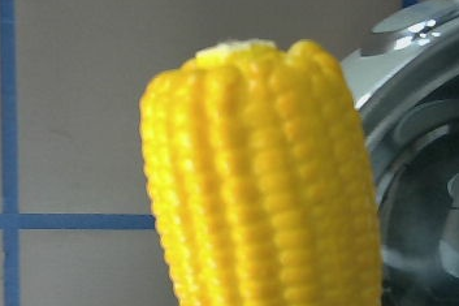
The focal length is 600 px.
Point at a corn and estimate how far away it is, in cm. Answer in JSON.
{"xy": [256, 155], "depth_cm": 12.1}
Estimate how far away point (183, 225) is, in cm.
12.8
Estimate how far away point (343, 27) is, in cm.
36.1
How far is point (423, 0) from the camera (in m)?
0.359
